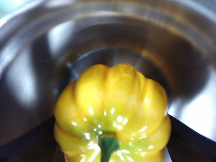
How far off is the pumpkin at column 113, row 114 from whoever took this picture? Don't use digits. Eight centimetres
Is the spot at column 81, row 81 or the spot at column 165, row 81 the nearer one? The spot at column 81, row 81
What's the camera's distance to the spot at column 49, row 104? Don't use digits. Fifteen centimetres
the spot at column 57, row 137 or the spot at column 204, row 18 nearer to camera The spot at column 57, row 137
